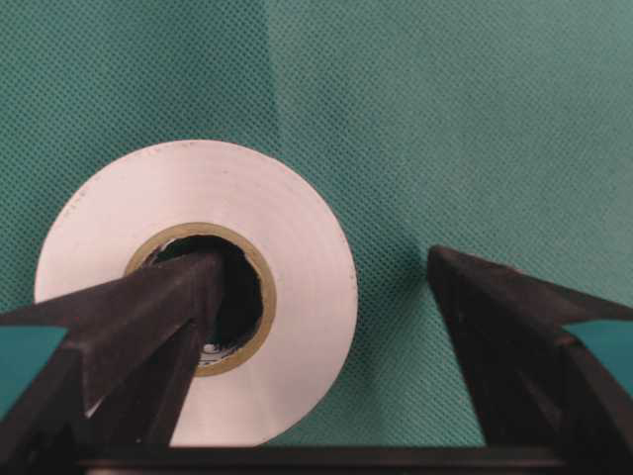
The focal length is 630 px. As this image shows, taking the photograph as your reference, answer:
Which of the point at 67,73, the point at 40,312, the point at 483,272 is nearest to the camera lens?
the point at 40,312

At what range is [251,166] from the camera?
0.148m

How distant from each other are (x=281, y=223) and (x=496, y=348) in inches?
2.34

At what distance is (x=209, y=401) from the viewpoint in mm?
151

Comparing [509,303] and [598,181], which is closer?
[509,303]

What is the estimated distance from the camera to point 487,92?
16.9 cm

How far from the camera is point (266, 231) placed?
15.0 cm

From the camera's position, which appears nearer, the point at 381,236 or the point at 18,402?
the point at 18,402

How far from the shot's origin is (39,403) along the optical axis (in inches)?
3.42

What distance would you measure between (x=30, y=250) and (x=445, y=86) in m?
0.118

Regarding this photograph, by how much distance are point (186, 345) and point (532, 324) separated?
7.6 centimetres

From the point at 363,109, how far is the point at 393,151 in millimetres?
14

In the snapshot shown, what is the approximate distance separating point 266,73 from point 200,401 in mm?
85

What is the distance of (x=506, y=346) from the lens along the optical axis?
0.106 m

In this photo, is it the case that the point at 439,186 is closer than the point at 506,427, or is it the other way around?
the point at 506,427

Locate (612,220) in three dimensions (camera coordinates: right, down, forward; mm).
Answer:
(84, -4, 172)

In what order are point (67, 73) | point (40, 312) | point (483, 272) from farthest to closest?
point (67, 73)
point (483, 272)
point (40, 312)

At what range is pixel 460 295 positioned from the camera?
5.25 inches

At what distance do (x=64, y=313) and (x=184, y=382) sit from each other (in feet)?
0.122

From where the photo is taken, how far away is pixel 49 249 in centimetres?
14.7

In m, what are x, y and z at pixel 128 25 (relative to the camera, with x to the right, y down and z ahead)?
(-0.046, -0.054, 0.163)

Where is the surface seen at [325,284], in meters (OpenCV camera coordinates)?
(0.005, 0.012, 0.151)

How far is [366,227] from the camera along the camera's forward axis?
0.555 feet
